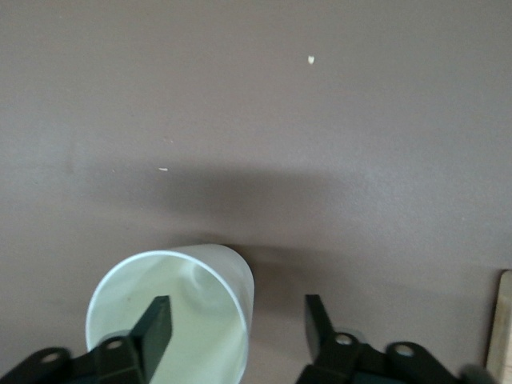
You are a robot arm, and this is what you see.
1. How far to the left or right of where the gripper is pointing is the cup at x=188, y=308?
Estimate: 3.6 centimeters left.
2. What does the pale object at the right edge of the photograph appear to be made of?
It appears to be made of wood.
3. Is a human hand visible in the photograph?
No, it is not.
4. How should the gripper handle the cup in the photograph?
The gripper should hold it gently by its wall so that it is not crushed.
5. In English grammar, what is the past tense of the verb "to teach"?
Taught.
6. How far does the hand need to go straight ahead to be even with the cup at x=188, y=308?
4.2 centimeters along the approach axis.
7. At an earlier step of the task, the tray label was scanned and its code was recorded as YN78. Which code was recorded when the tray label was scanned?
The recorded code was YN78.
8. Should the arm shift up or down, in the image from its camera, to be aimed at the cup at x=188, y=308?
Down, as the camera sees it.
